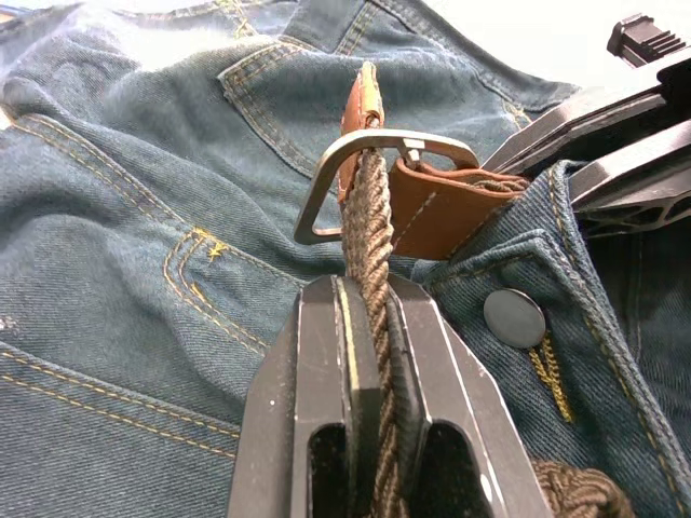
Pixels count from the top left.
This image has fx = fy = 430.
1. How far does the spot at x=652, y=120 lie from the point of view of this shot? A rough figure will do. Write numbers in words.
Eleven centimetres
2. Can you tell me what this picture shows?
Gripper jaws hold a brown braided belt with leather ends and a metal buckle above some blue denim clothing, with another gripper at the right.
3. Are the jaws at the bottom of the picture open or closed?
They look nearly closed, pinching the braided strap between them.
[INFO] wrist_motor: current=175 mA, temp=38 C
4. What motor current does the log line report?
175 mA
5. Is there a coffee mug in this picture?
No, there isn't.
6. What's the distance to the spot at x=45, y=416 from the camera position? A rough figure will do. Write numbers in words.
Twelve centimetres
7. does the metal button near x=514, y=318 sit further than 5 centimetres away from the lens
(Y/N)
Y
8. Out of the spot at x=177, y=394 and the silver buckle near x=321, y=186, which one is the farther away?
The spot at x=177, y=394
